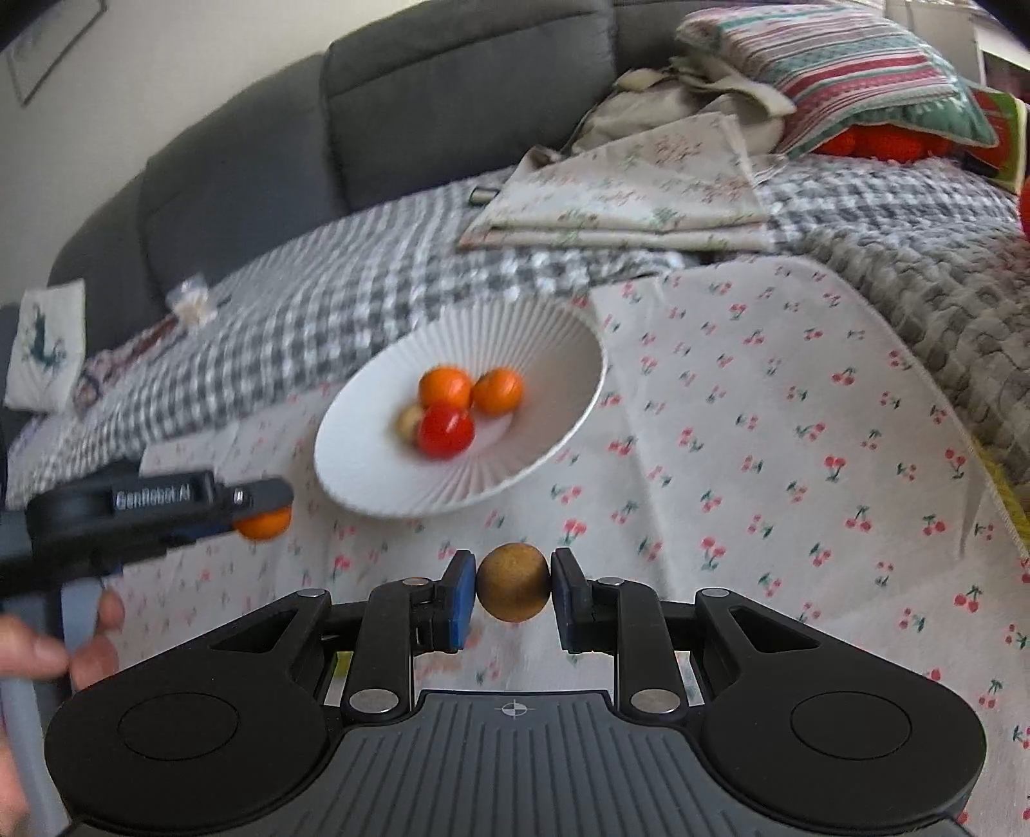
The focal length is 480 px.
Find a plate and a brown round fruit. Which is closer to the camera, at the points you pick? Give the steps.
Plate: pixel (377, 475), depth ≈ 31.2 cm
Brown round fruit: pixel (513, 579), depth ≈ 12.5 cm
Comparison: 12.5 < 31.2
Closer to the camera: brown round fruit
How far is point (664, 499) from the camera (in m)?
0.257
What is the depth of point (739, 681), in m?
0.057
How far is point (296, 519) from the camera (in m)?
0.339
